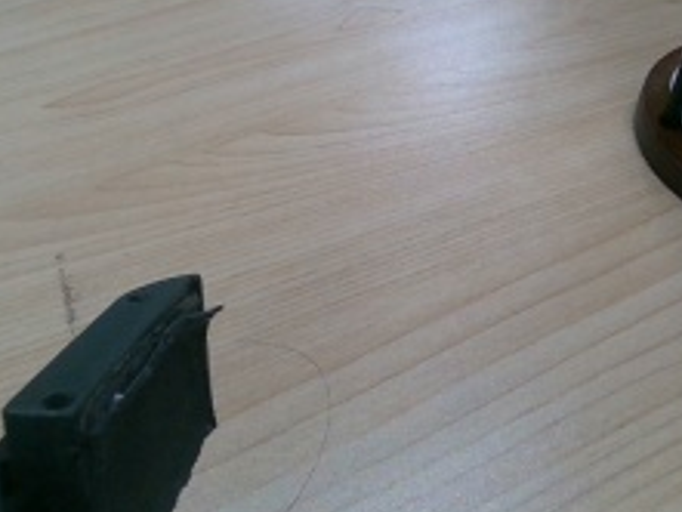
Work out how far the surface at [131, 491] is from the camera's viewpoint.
Somewhere near 0.074 metres.
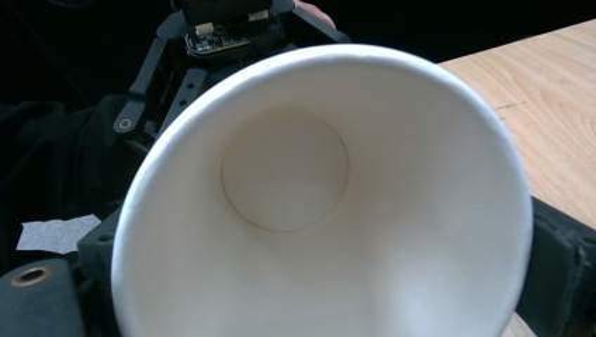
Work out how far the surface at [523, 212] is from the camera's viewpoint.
Somewhere near 0.062 metres.
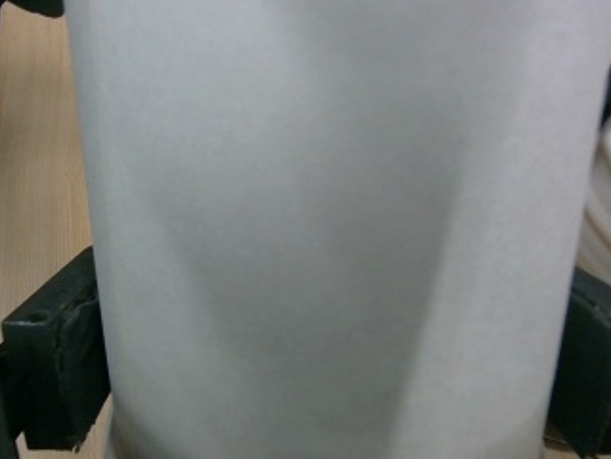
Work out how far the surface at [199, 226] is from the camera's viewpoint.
Somewhere near 0.052 metres.
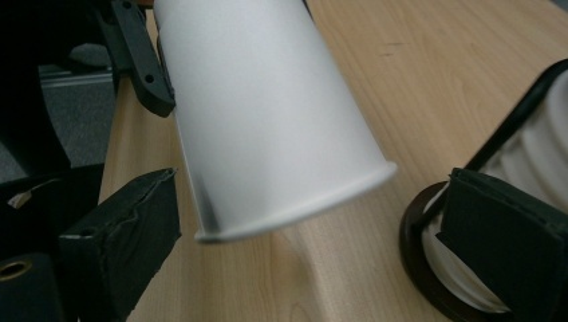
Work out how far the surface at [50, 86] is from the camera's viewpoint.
Somewhere near 1.096 metres.
